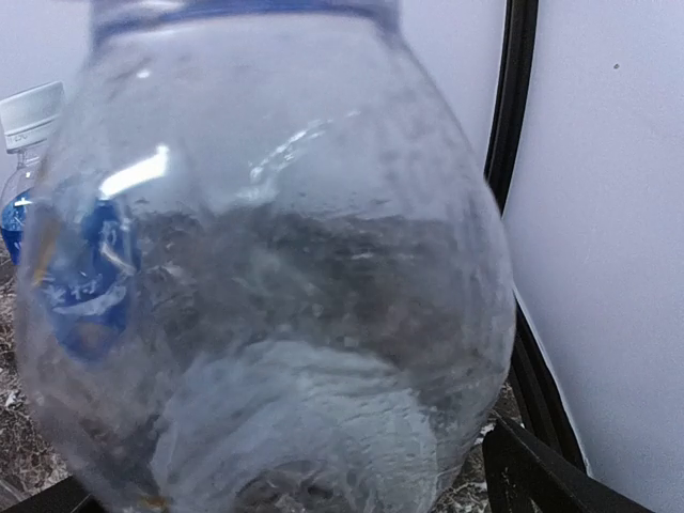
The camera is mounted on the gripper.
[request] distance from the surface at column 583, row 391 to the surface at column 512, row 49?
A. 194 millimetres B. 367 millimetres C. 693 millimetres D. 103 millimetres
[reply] B. 367 millimetres
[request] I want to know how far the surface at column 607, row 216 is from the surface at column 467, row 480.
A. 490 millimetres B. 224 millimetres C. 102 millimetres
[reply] B. 224 millimetres
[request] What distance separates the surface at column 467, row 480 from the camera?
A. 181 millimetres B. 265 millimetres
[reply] A. 181 millimetres
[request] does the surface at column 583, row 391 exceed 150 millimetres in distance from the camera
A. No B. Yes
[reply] B. Yes
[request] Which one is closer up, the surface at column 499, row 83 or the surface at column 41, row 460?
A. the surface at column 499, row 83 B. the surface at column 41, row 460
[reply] B. the surface at column 41, row 460
